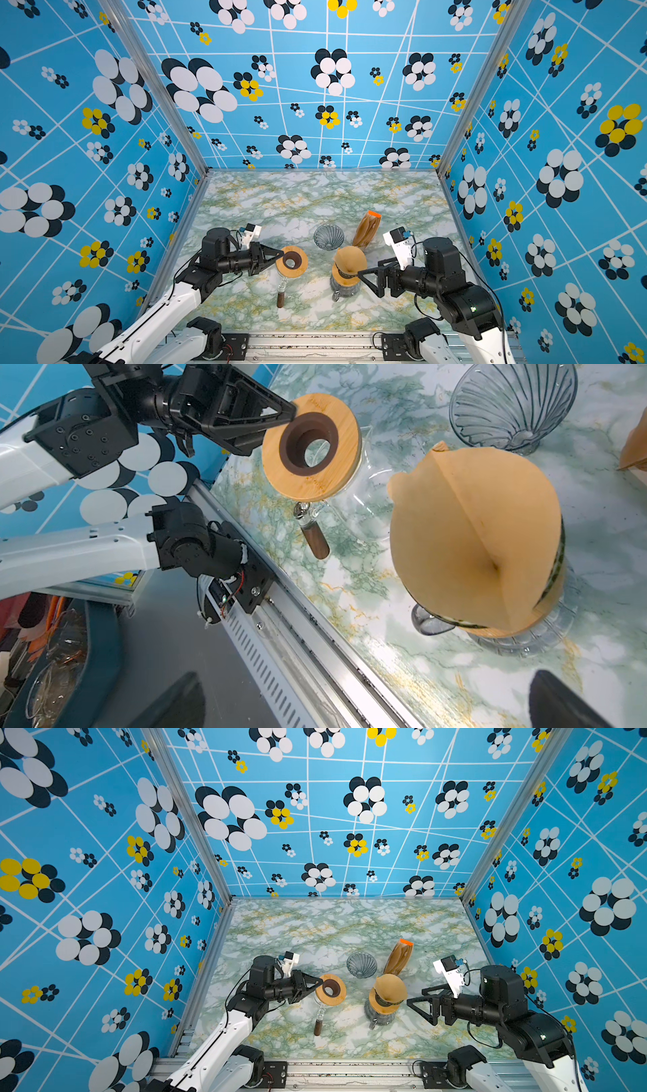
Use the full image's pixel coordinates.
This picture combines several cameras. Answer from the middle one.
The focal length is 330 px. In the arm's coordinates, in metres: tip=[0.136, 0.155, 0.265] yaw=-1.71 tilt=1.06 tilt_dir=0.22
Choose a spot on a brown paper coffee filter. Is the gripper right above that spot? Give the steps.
Brown paper coffee filter: at (471, 539)
Going straight down, the gripper lands at: (522, 687)
Error right in the picture ~ 0.005 m, ignoring height (the point only appears left of the landing spot because of the viewpoint)
Error up in the picture ~ 0.087 m
Picture right, in the arm's axes = (cos(yaw), sin(yaw)) = (cos(-1.71), sin(-1.71)) = (-0.139, -0.990)
Picture up, in the arm's axes = (-sin(yaw), cos(yaw)) = (0.990, -0.139)
Move = error right * picture right + error up * picture up = 0.005 * (-0.139, -0.990) + 0.087 * (0.990, -0.139) = (0.085, -0.017) m
New position = tip + move = (0.136, 0.155) + (0.085, -0.017) = (0.221, 0.138) m
Distance to move = sqrt(0.085**2 + (-0.017)**2) = 0.087 m
Lined up (within 0.02 m)? 0.087 >= 0.02, so no
